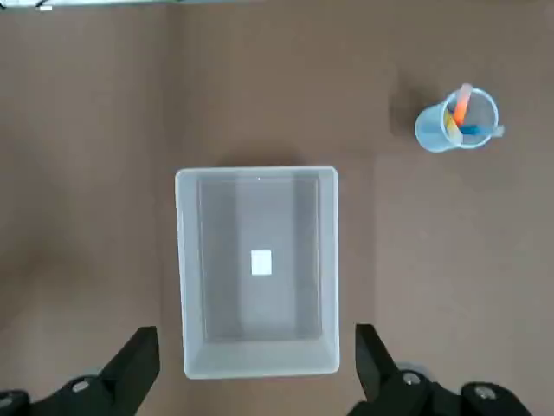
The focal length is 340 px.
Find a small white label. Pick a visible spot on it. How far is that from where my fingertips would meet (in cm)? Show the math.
Where the fingertips would meet: pixel (259, 327), depth: about 15.6 cm
Small white label: pixel (260, 257), depth: about 59.9 cm
Forward = object depth - fingertip depth = 59.9 - 15.6 = 44.3 cm
Right of the fingertips: about -2.2 cm
Down from the fingertips: about 3.2 cm
Total distance = sqrt(forward^2 + right^2 + down^2) = sqrt(44.3^2 + (-2.2)^2 + 3.2^2) = 44.5 cm
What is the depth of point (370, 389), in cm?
11.4
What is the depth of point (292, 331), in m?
0.61
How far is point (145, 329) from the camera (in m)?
0.14
